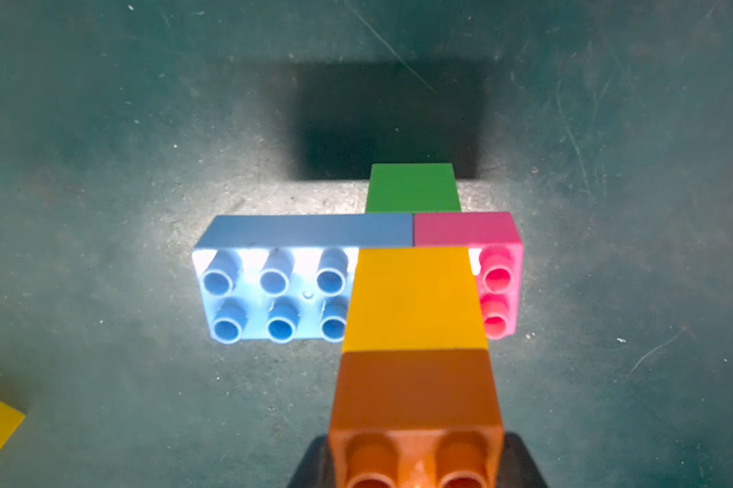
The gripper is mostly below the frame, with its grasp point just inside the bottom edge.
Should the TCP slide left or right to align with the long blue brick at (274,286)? left
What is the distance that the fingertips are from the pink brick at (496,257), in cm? 5.9
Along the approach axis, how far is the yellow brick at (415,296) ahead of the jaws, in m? 0.030
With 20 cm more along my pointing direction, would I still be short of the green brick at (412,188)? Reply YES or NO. NO.
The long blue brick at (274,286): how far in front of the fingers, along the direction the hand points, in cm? 5.0
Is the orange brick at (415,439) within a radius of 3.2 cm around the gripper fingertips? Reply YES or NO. YES.
